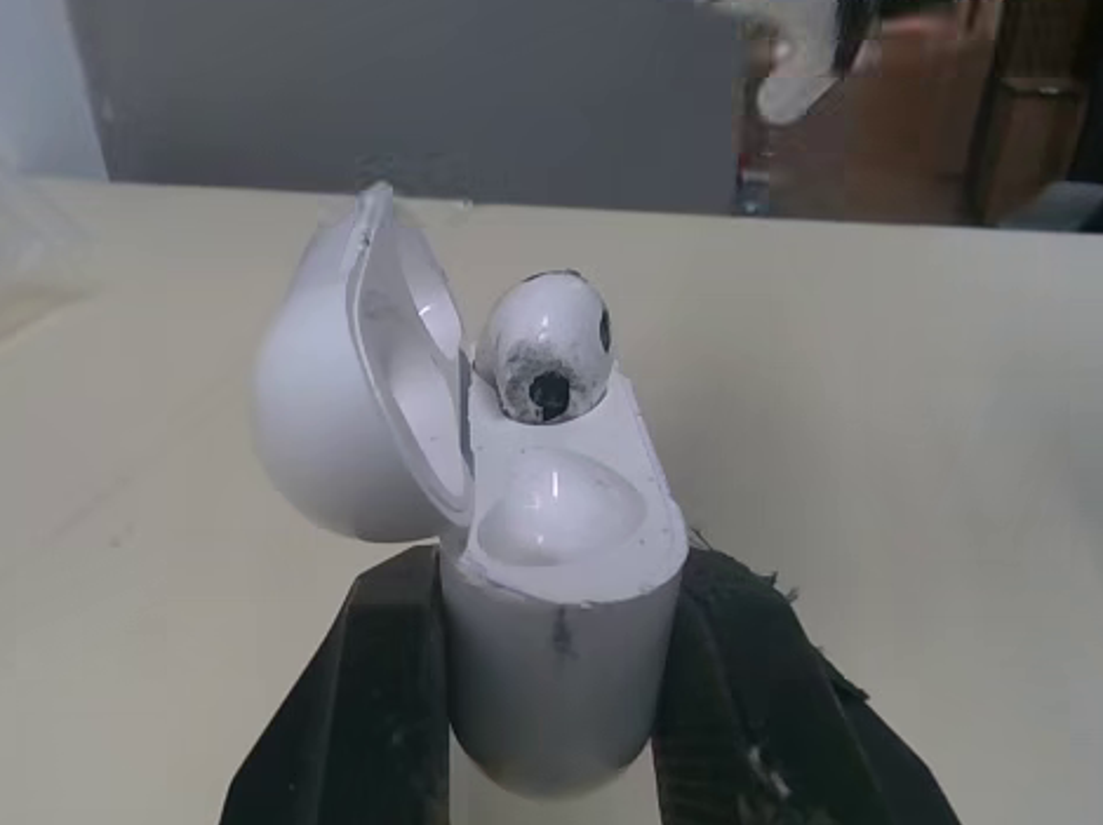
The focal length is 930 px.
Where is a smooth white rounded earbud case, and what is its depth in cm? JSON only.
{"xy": [391, 443], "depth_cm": 7.3}
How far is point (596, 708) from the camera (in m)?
0.076
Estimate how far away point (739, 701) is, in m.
0.065
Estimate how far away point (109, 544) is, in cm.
30.4
